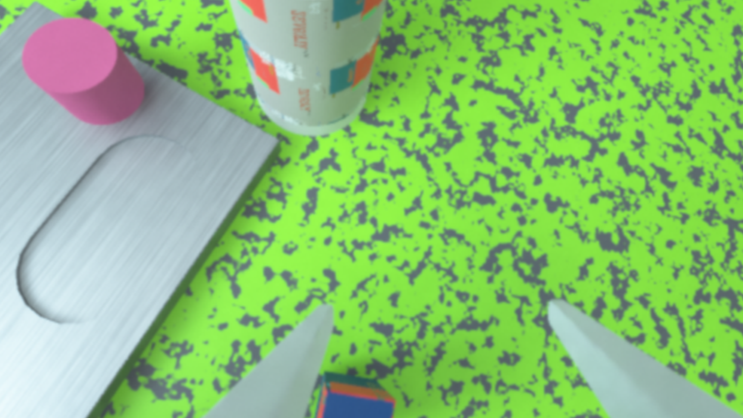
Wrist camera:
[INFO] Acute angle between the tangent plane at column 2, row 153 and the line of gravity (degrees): 90 degrees
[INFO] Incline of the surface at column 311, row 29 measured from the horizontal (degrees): 90 degrees
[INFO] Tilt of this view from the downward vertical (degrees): 14 degrees
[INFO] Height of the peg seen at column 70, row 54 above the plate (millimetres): 37 millimeters
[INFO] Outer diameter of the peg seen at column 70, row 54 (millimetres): 39 millimeters
